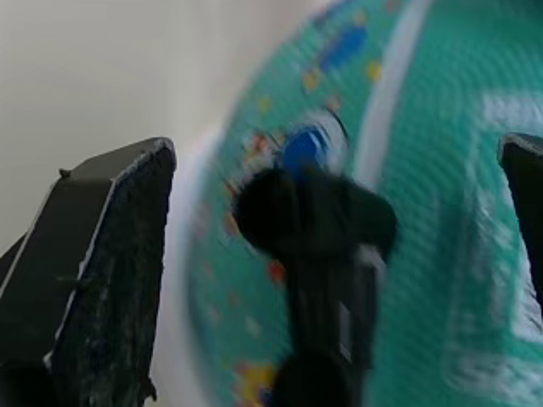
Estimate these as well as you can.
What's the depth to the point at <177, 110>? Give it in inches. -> ~8.8 inches.
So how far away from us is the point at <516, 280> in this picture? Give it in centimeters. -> ~10.2 centimeters.
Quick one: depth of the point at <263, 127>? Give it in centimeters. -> ~13.5 centimeters.
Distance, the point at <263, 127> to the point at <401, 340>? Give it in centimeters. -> ~5.1 centimeters.
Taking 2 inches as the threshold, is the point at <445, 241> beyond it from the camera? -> Yes.
